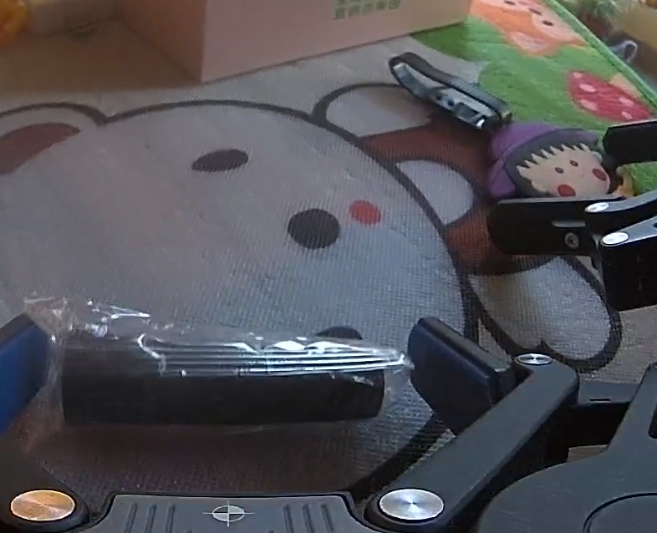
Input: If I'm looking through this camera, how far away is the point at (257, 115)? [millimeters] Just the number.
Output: 256
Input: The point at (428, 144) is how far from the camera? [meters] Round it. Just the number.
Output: 0.26
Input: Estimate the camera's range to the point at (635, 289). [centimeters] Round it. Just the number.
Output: 15
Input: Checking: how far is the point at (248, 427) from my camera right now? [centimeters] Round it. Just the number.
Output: 14
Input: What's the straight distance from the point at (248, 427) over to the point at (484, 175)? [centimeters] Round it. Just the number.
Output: 15
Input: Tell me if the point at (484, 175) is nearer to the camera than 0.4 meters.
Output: Yes.
